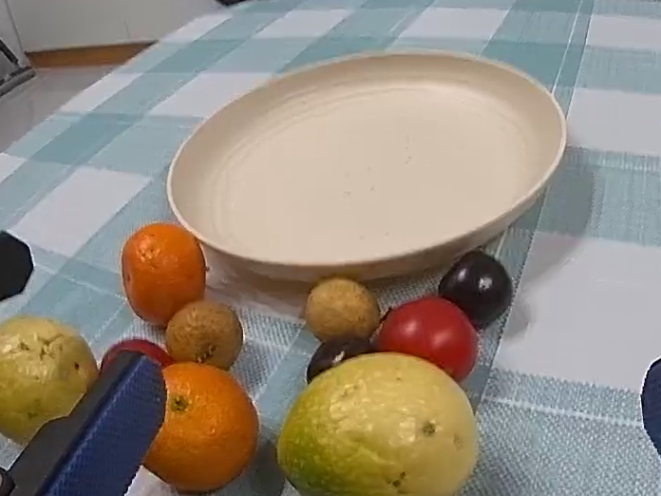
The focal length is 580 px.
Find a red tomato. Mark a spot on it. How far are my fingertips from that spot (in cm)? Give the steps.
Where the fingertips would meet: pixel (407, 359), depth ≈ 12.9 cm
Red tomato: pixel (430, 329), depth ≈ 17.6 cm
Forward = object depth - fingertip depth = 17.6 - 12.9 = 4.7 cm
Right of the fingertips ≈ 0.7 cm
Down from the fingertips ≈ 0.3 cm
Total distance = sqrt(forward^2 + right^2 + down^2) = sqrt(4.7^2 + 0.7^2 + 0.3^2) = 4.8 cm
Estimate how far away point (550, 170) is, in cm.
23.2
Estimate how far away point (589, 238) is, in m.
0.239
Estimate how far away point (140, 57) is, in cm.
52.9
